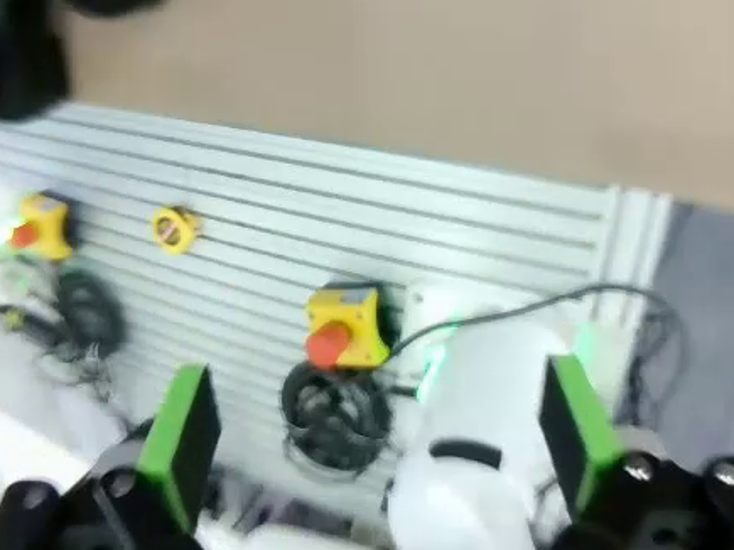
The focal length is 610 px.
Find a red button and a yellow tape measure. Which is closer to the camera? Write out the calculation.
Red button: pixel (329, 339), depth ≈ 60.9 cm
Yellow tape measure: pixel (176, 225), depth ≈ 73.6 cm
Compare the depths: 60.9 < 73.6
Closer to the camera: red button
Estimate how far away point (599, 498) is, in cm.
9.0
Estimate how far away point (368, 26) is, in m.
0.438
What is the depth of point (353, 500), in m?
0.802
